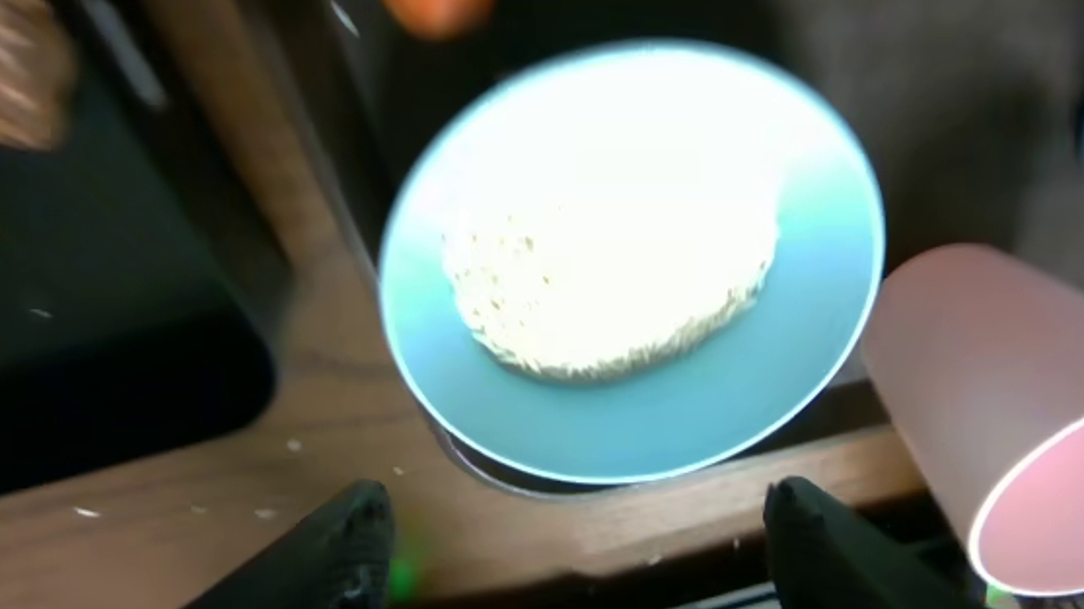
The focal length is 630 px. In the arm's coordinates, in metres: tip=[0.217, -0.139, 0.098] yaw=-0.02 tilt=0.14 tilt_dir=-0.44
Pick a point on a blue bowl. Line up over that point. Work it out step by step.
Blue bowl: pixel (623, 255)
Where the gripper would land: (534, 241)
Gap right in the picture ≈ 0.026 m
Gap up in the picture ≈ -0.005 m
Picture right, in the arm's axes = (cos(yaw), sin(yaw)) = (cos(-0.02), sin(-0.02)) = (1.000, -0.020)
Picture up, in the arm's axes = (-sin(yaw), cos(yaw)) = (0.020, 1.000)
Move = gap right × picture right + gap up × picture up = 0.026 × (1.000, -0.020) + (-0.005) × (0.020, 1.000) = (0.026, -0.006) m
New position = tip + move = (0.217, -0.139) + (0.026, -0.006) = (0.243, -0.145) m
Length of the move = √(0.026² + (-0.006)²) = 0.027 m
Lined up before the move (within 0.02 m)? 0.027 ≥ 0.02, so no
